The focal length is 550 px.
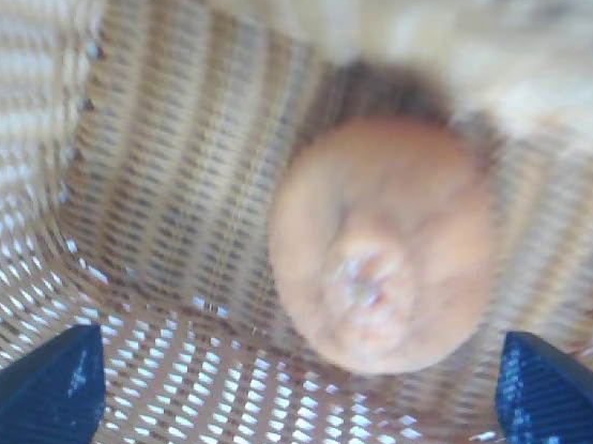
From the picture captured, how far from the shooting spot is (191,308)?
23.7 centimetres

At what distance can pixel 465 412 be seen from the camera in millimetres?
228

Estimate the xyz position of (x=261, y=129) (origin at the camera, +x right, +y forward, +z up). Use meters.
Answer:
(-0.013, 0.211, 0.035)

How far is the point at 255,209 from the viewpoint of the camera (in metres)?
0.220

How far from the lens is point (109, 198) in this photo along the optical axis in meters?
0.228

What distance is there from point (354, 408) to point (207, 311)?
0.075 meters

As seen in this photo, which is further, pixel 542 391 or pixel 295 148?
pixel 295 148

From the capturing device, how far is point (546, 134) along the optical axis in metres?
0.192

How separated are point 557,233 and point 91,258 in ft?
0.615

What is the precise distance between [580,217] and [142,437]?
0.175 meters

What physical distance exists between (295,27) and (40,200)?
0.408 feet

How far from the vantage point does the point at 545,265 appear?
20.7 centimetres

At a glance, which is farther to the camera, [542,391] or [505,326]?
[505,326]

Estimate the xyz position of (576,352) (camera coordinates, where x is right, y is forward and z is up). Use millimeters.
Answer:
(108, 212, -50)

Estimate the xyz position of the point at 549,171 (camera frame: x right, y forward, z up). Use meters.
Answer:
(0.091, 0.197, 0.018)

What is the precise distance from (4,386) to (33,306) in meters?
0.145

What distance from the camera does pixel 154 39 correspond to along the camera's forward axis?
20.7 centimetres

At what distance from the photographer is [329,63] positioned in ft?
0.653

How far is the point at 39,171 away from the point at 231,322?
0.098m

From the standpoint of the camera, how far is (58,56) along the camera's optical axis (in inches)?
7.95

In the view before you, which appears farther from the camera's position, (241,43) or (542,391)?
(241,43)
